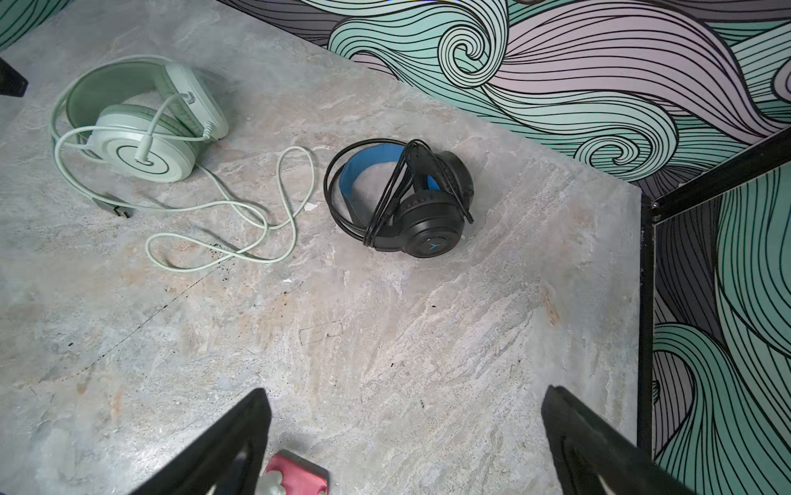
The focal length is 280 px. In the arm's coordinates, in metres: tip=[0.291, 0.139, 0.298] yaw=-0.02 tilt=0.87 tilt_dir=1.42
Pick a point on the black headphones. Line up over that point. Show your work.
Black headphones: pixel (424, 231)
Going straight down, the gripper lands at: (369, 377)
Offset right in the image ≈ 0.061 m
Offset up in the image ≈ 0.162 m
Image right, in the arm's axes = (cos(yaw), sin(yaw)) = (cos(-0.02), sin(-0.02)) = (1.000, -0.020)
Image up, in the arm's axes = (-sin(yaw), cos(yaw)) = (0.020, 1.000)
Move = offset right × image right + offset up × image up = 0.061 × (1.000, -0.020) + 0.162 × (0.020, 1.000) = (0.064, 0.161) m
New position = tip + move = (0.291, 0.139) + (0.064, 0.161) = (0.355, 0.300) m
Length of the move = √(0.064² + 0.161²) = 0.173 m
Lined up to begin with (within 0.02 m)? 0.173 ≥ 0.02, so no
